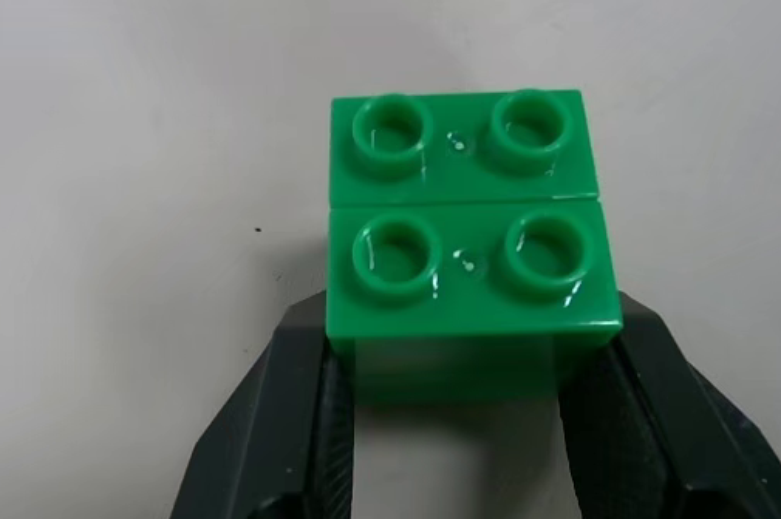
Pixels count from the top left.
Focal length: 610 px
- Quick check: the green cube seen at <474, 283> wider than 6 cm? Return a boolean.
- false
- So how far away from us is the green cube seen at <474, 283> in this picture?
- 7 cm
